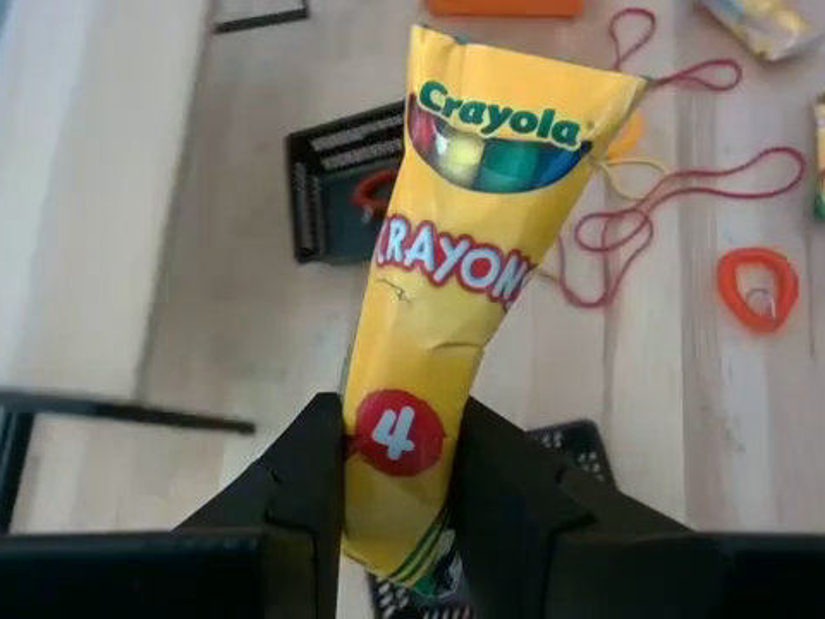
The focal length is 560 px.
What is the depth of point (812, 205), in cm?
36.0
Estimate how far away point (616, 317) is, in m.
0.38
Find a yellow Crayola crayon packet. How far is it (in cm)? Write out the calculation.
Position in the image: (461, 294)
Edges: (406, 585), (529, 56)
Size in pixels = sqrt((529 - 406)**2 + (585 - 56)**2) = 543 px
True size ~ 8.7 cm
Distance = focal length * true size / size in pixels = 560 * 8.7 / 543 = 9.0 cm
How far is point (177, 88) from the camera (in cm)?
36.7
